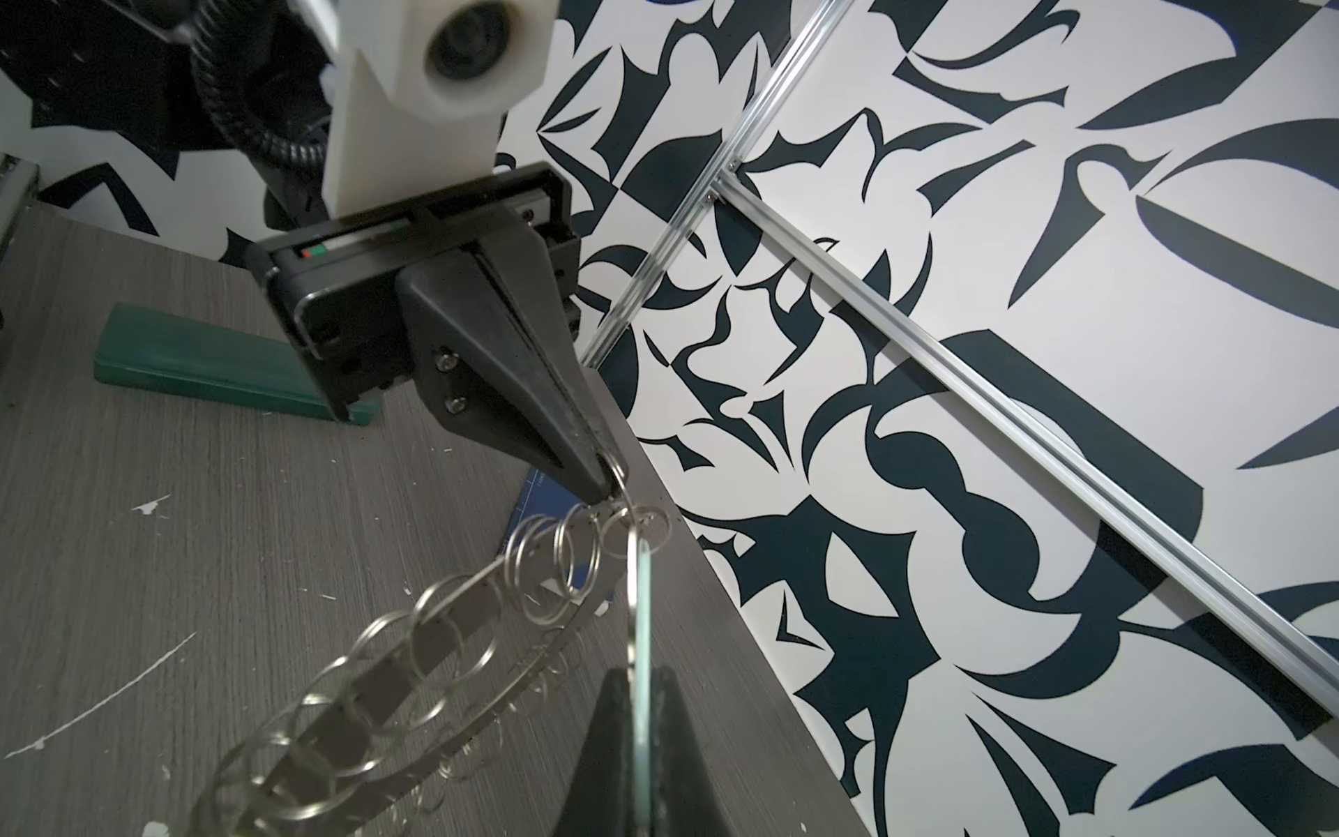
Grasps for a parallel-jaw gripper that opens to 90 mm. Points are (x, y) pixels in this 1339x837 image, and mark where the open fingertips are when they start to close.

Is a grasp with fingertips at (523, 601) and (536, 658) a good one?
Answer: No

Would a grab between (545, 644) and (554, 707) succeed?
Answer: Yes

